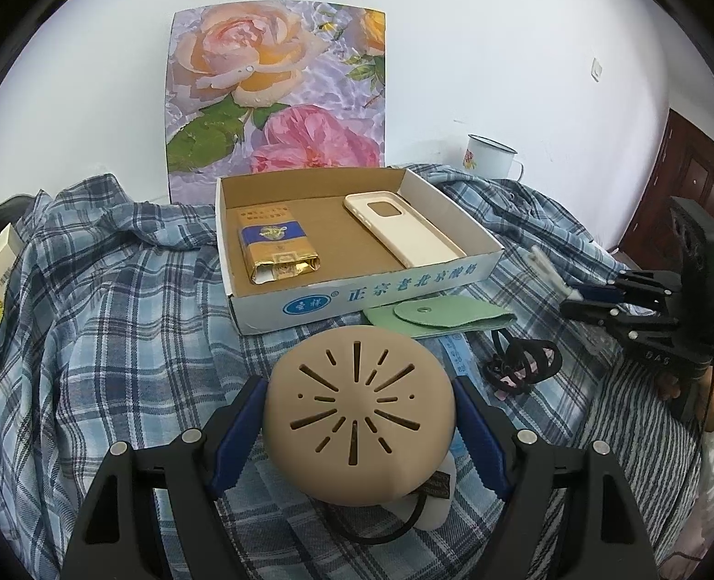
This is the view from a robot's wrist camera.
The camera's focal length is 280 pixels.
I want to know how far the spot at x=581, y=305 is from the camera. I need it in mm. Format: JSON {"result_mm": 168}
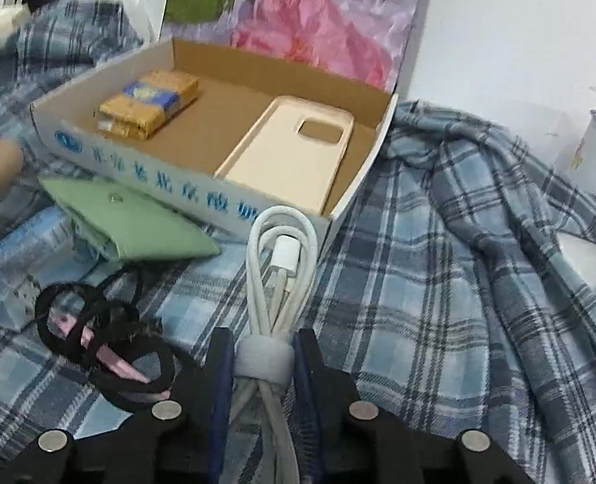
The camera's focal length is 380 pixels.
I want to know how far the spot at x=9, y=259 is from the camera. I need it in mm. Format: JSON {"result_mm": 138}
